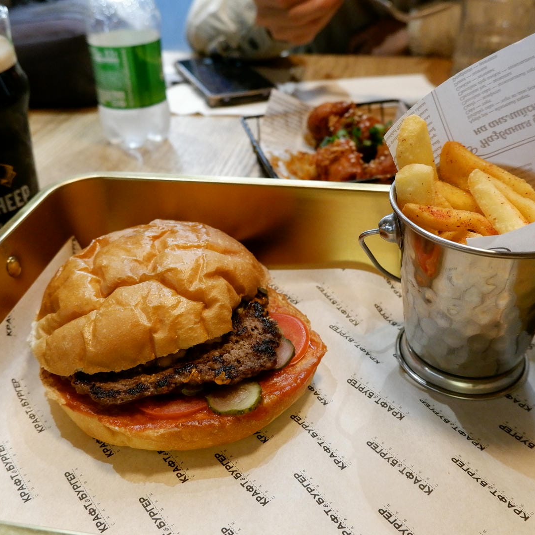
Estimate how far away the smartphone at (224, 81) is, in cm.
68.6
